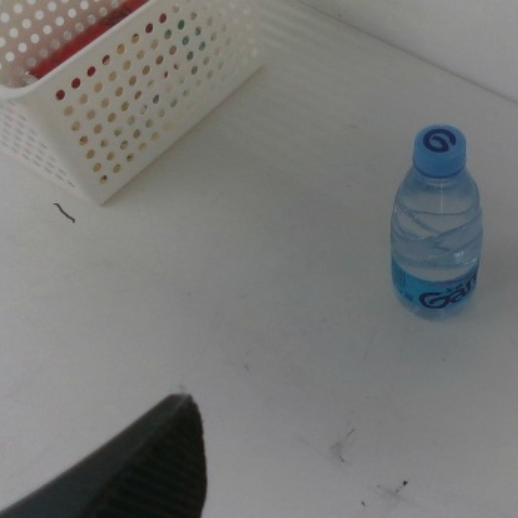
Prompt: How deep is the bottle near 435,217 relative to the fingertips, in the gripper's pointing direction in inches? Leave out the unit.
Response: 12.3

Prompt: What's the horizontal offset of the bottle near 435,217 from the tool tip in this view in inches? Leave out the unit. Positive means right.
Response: 1.4

